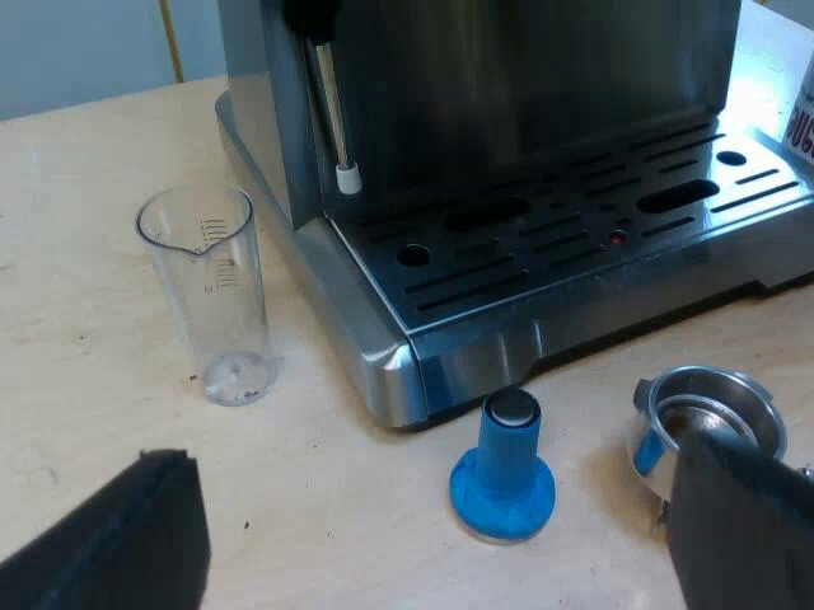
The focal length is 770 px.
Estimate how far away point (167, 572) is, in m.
0.10
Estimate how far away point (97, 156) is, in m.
0.60
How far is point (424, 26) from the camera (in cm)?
40.4
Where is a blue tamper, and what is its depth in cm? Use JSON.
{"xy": [503, 473], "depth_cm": 34.0}
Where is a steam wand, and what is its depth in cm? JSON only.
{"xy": [337, 115], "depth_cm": 39.7}
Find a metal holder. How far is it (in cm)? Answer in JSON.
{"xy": [710, 404], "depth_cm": 35.7}
